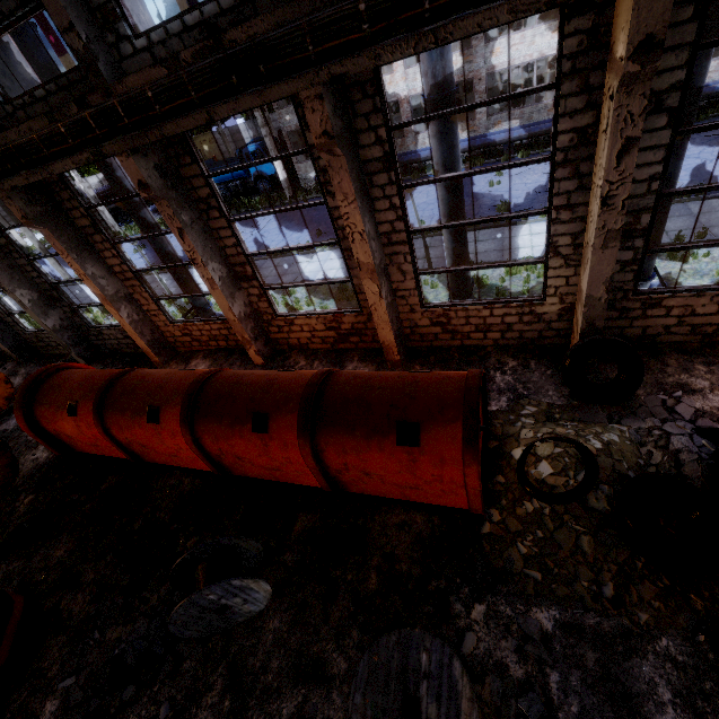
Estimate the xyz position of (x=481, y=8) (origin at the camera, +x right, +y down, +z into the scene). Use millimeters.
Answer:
(1571, -4525, 4648)

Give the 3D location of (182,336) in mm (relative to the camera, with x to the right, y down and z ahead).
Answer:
(-6465, -822, 13180)

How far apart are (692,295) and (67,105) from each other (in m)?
13.0

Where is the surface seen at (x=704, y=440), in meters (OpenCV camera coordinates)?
(5.99, 1.41, 6.26)

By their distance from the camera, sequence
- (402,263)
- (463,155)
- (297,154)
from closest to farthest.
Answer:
(297,154)
(402,263)
(463,155)

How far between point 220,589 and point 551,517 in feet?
17.8

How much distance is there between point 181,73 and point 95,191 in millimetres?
40648

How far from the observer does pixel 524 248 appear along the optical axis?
13.5 meters

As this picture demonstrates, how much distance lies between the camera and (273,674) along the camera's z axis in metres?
5.65

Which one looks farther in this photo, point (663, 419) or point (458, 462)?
point (663, 419)

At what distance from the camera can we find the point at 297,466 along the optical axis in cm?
735

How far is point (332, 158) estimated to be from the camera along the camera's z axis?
662cm

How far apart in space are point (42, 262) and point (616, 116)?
46.7 meters

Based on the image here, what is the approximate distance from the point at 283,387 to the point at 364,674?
4647mm

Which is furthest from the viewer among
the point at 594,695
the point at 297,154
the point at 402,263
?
the point at 402,263

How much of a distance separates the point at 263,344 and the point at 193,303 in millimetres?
3829

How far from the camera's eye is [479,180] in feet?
65.5

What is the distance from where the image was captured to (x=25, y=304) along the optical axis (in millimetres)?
13139

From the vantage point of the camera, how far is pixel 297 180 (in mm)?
31922

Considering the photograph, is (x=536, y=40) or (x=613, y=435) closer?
(x=613, y=435)

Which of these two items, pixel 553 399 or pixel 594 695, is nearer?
pixel 594 695

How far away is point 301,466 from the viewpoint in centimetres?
729

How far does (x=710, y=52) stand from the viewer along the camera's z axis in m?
5.69
